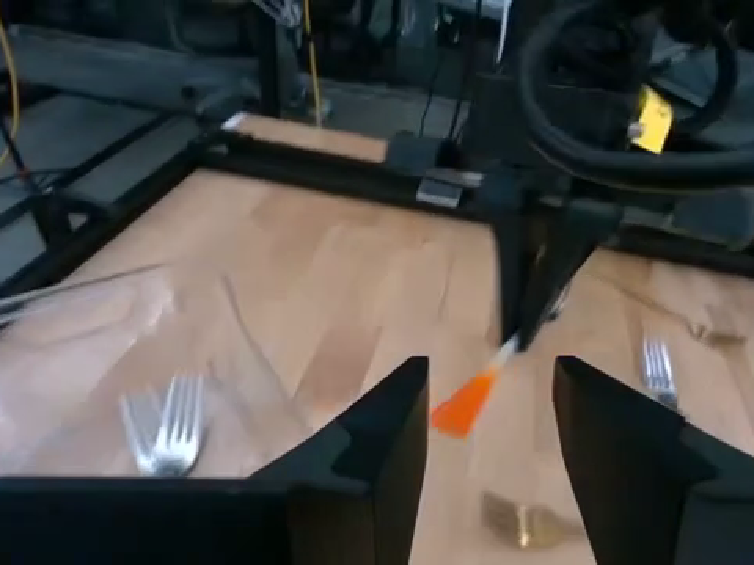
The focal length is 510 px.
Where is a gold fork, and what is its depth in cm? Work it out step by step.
Pixel: (527, 526)
Endpoints: (482, 514), (572, 538)
Size in the image = sqrt((572 - 482)^2 + (538 - 514)^2) = 93 px
Real size ≈ 6.1 cm
Distance from the camera = focal length * real size / size in the image = 510 * 6.1 / 93 = 33.5 cm
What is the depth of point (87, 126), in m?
2.45
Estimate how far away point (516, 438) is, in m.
0.39
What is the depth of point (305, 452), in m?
0.07
